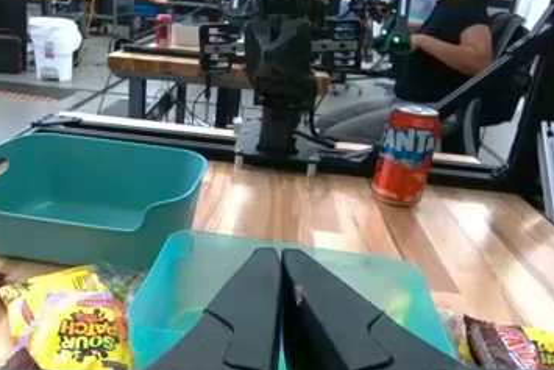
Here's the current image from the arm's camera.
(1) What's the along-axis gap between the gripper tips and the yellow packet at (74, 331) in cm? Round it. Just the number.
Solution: 18
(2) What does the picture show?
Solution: A robot gripper is over a teal plastic container on a wooden table, with snack packets, another bin and a soda can around it.
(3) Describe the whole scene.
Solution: A black gripper reaches over a translucent teal container on a wooden table, with colorful snack packets on both sides. A larger teal bin is at the left and a red-orange can stands further back on the right. Behind the table are black robotic equipment, another workbench and a seated person.
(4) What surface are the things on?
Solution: They are on a wooden tabletop in what looks like a workshop or lab.
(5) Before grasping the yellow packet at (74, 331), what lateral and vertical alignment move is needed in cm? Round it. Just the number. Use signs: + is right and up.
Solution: (-12, -15)
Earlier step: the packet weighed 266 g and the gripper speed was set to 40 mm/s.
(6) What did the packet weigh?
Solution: The packet weighed 266 g.
